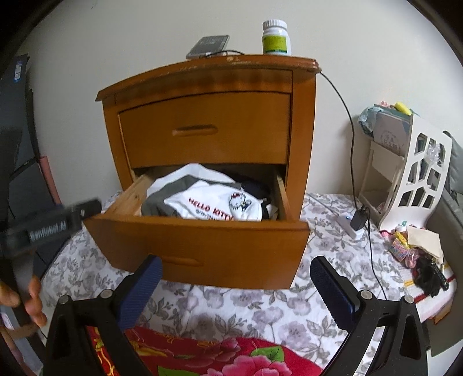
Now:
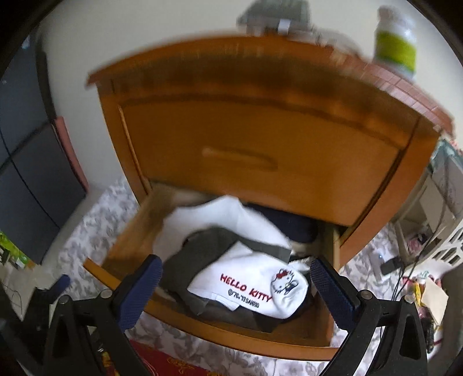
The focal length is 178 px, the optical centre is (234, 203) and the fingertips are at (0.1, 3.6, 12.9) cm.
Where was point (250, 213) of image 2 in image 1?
[207, 168]
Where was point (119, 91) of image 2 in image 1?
[119, 102]
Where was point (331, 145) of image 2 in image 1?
[245, 106]
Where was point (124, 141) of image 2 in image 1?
[119, 138]
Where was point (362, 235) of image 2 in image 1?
[297, 169]
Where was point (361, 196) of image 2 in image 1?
[279, 135]
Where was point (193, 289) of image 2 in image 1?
[168, 204]
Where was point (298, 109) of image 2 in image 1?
[221, 92]
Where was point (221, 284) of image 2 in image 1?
[190, 205]
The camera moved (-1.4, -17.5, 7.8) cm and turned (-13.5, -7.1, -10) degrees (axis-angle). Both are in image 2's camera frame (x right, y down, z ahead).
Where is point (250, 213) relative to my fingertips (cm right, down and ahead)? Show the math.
Same point in image 1: (207, 168)
Lens distortion: small
With the camera's turn undone = (207, 168) rotated by (13.5, 7.1, 10) degrees = (239, 120)
Parallax in y = 120 - 213 = -93 px
Pixels from centre = 120 - 203 = -83 px
Depth = (focal length * move down - pixels from centre * move ahead) / parallax = (178 * (-17.5) - (-83) * 7.8) / (-93) = (-3115 - (-647.4)) / (-93) = -2467.6 / (-93) = 26.5 cm
Right of the camera = (x - centre x) * depth / focal length = (250 - 234) * 26.5 / 178 = 2.4 cm
Down from the camera = (y - centre y) * depth / focal length = (213 - 203) * 26.5 / 178 = 1.5 cm
From the fingertips = (right, down, depth) - fingertips = (2.4, 1.5, 26.5) - (0.1, 3.6, 12.9) = (2.3, -2.1, 13.6) cm
Between the fingers? no
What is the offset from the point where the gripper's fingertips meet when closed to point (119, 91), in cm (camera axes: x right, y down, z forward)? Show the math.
Same point in image 1: (119, 102)
Lens distortion: too large to triangulate
Depth by eye: about 17.5 cm
Right of the camera: about -16.3 cm
Down from the camera: about -16.0 cm
From the fingertips = (right, down, depth) - fingertips = (-16.3, -16.0, 17.5) - (0.1, 3.6, 12.9) = (-16.4, -19.6, 4.6) cm
Between the fingers? no
